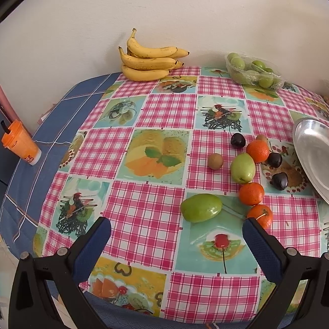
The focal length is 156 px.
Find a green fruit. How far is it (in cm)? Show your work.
Position in the image: (201, 208)
Edges: (181, 214), (221, 200)
Size in the image = sqrt((221 - 181)**2 + (214 - 200)**2) = 42 px
Physical size ~ 5.5 cm
Distance = focal length * physical size / size in the image = 156 * 5.5 / 42 = 20.4 cm
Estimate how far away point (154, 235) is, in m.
0.205
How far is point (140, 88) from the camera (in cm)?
39.8
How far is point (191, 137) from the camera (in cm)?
28.6
